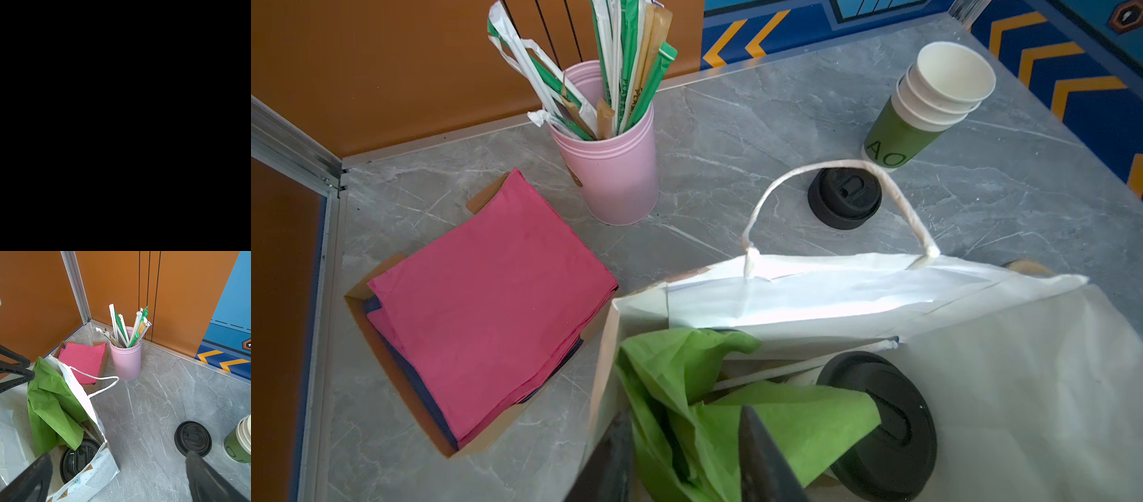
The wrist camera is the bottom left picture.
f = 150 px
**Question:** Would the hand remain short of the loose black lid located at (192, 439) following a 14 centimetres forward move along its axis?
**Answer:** yep

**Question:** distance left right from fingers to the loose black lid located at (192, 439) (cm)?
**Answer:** 19.9 centimetres right

